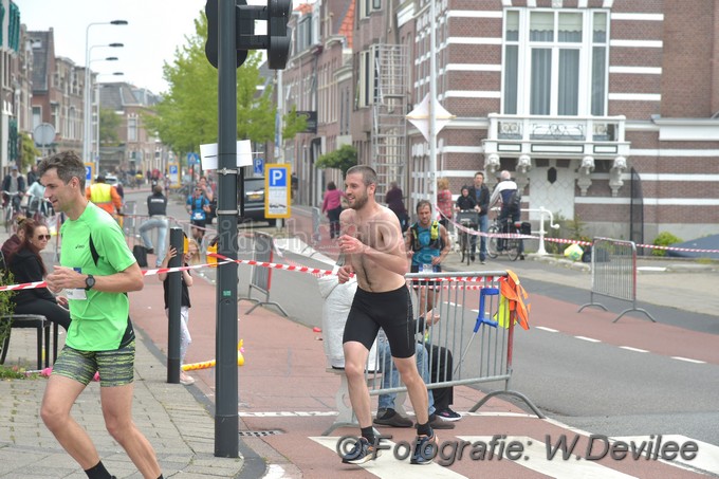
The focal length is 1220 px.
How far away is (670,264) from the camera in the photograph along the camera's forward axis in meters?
26.1

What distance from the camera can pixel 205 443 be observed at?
25.6 feet

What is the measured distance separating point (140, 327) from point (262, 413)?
5.79 meters

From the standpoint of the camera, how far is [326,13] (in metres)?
66.8

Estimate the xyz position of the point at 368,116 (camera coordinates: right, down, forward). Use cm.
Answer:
(34, -470, 4688)

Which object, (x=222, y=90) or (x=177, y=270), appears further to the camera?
(x=177, y=270)

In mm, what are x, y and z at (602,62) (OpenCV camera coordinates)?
(6518, -4743, 32844)

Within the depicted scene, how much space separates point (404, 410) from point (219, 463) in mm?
2241

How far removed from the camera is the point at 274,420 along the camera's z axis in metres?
9.07

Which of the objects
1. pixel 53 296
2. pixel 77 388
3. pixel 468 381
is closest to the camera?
pixel 77 388

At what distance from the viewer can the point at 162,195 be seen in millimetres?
28797

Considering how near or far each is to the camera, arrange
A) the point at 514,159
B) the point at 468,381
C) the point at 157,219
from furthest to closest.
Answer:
the point at 514,159 > the point at 157,219 > the point at 468,381

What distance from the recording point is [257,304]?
17.2m

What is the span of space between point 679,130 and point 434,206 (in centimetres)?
996

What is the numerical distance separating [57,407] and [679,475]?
3.79 metres

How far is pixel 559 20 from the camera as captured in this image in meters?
32.4

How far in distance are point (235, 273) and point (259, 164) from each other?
48801 mm

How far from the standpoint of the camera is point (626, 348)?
14.0 m

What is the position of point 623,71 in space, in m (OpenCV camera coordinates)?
(7.11, -4.53, 32.94)

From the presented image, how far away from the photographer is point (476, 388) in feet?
36.8

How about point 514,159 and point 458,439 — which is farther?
point 514,159

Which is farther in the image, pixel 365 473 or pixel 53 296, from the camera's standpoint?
pixel 53 296

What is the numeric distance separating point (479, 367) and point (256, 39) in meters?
3.81
